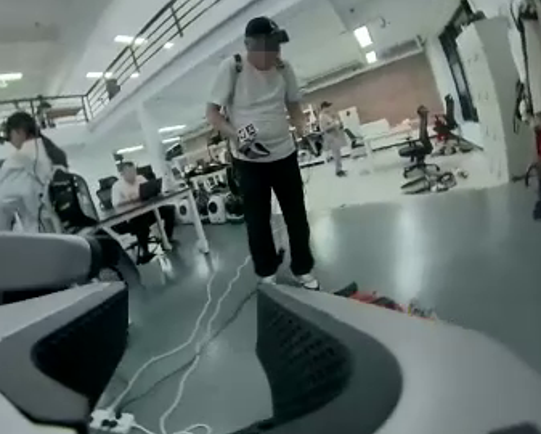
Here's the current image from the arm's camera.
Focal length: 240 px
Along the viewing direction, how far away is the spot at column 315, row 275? 2.01 metres
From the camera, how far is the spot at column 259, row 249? 1.75 metres
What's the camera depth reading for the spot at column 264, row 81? 1.31 metres
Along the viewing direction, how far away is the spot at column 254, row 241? 1.73 metres
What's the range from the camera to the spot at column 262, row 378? 1.12 metres
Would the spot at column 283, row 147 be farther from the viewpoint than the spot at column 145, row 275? No
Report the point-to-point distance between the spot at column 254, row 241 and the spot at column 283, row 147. 0.67 metres
